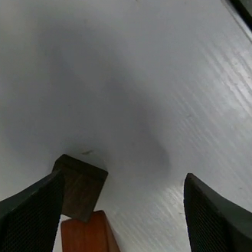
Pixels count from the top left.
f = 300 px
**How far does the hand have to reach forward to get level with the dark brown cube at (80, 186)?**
0.7 cm.

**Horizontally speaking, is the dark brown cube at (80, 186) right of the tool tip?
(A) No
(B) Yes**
(A) No

